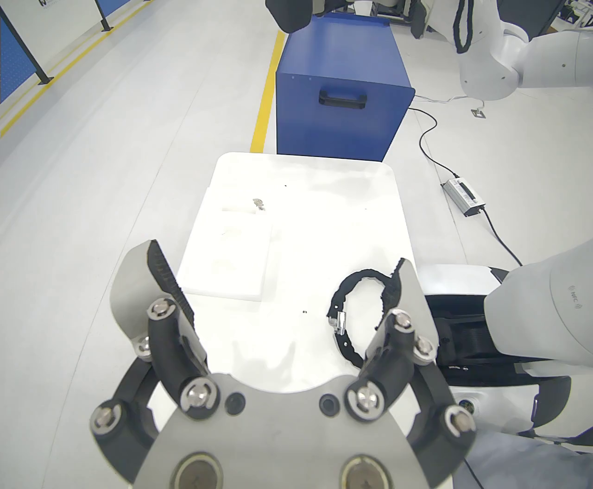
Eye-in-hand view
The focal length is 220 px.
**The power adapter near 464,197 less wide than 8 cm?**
no

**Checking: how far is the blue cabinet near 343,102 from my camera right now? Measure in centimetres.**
63.8 cm

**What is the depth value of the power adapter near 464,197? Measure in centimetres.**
142.4 cm

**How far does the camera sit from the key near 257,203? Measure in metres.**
0.620 m

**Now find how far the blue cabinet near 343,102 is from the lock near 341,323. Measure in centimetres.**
61.7 cm

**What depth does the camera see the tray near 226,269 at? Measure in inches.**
20.7 in

